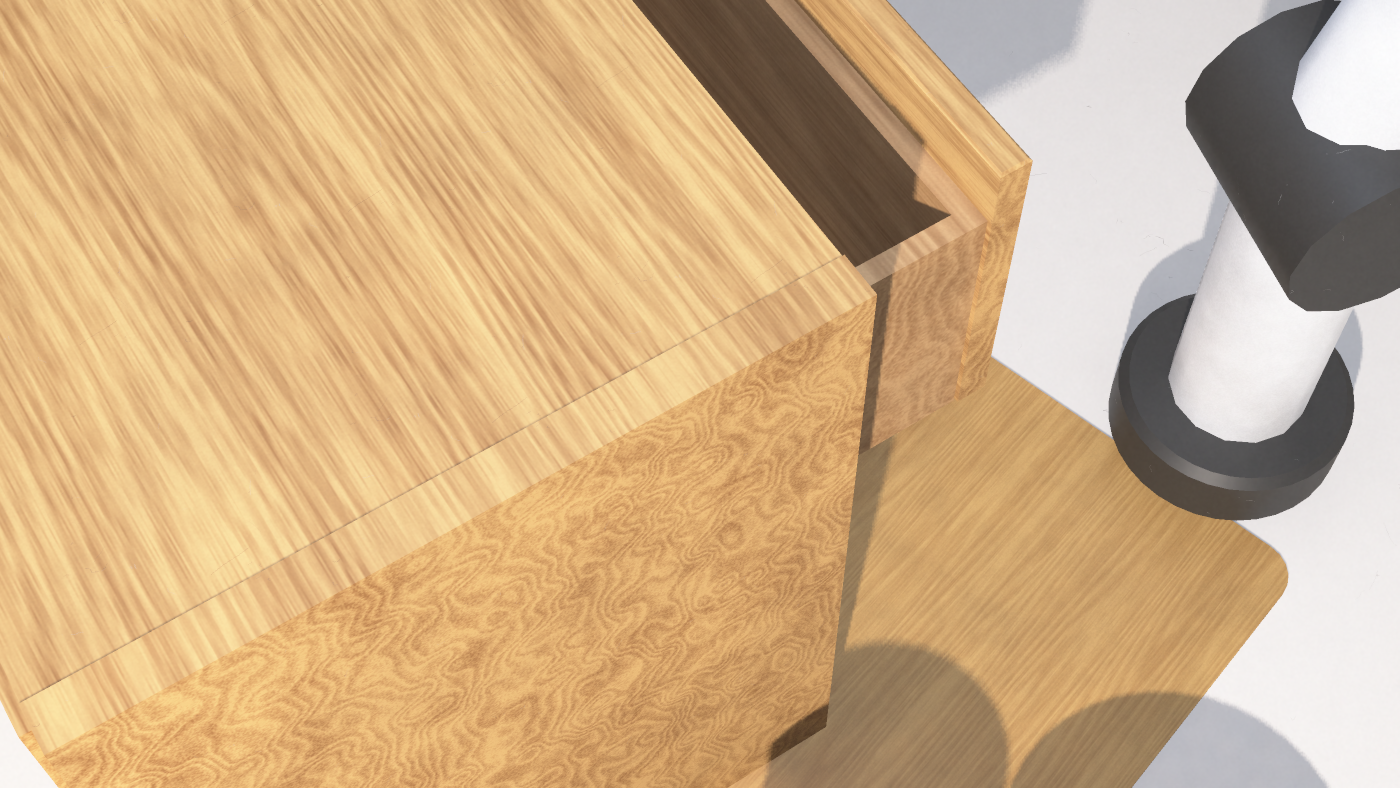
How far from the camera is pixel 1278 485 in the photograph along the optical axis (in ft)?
2.836

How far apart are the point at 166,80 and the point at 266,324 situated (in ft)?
0.312

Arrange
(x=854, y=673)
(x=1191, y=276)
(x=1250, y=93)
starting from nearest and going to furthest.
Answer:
(x=1250, y=93) < (x=854, y=673) < (x=1191, y=276)

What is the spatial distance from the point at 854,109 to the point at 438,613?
218mm

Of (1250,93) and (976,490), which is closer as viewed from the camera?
(1250,93)

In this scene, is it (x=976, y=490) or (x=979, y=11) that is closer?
(x=976, y=490)

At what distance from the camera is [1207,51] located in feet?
3.372

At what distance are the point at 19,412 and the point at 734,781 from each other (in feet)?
1.222

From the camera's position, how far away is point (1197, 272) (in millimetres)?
959

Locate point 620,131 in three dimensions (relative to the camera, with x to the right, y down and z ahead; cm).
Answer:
(-2.3, -7.7, 60.0)

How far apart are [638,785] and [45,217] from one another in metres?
0.314

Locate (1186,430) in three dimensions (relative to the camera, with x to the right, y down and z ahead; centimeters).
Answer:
(20.7, 1.6, 87.5)

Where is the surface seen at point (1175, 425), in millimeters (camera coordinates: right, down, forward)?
(203, 13, 876)

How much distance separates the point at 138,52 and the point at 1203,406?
46.4 centimetres

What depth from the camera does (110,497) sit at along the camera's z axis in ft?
1.769

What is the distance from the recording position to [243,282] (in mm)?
574

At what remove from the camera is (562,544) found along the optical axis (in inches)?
22.70

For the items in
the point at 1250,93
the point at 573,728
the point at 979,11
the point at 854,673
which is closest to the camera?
the point at 573,728

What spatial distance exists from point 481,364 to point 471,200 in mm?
55

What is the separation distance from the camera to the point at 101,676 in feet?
1.682

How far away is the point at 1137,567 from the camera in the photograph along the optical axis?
0.880 meters

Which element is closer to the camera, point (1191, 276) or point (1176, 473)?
point (1176, 473)

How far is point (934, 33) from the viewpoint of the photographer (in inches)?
40.76
